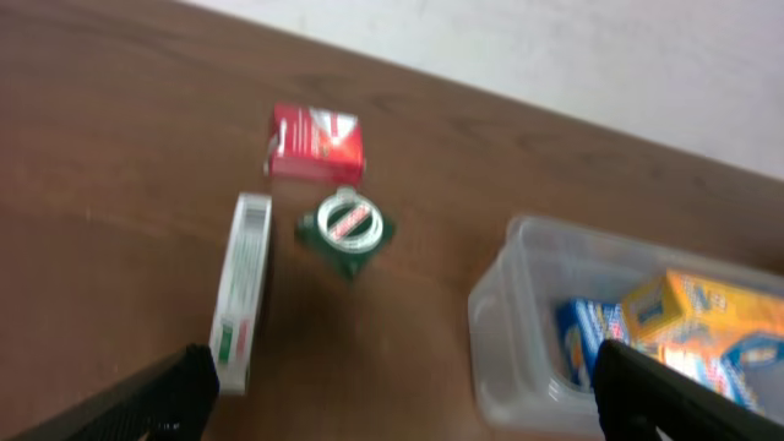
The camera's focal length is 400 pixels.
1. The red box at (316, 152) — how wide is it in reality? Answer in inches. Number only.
3.4
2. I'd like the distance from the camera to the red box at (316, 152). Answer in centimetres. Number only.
36.7
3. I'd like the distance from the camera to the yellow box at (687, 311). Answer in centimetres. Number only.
30.4
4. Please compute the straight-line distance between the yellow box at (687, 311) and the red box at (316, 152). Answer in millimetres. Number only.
333
